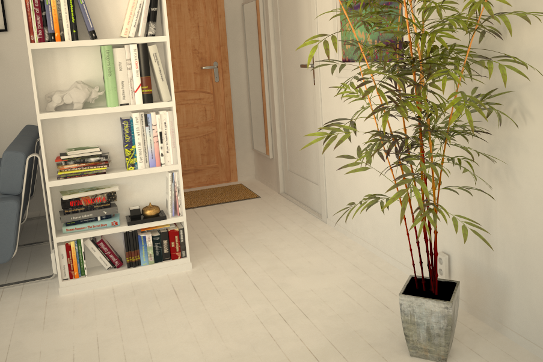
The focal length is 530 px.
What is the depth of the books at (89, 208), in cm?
295.9
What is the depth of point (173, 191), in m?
3.077
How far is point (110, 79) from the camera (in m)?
2.892
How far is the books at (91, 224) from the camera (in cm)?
299.6
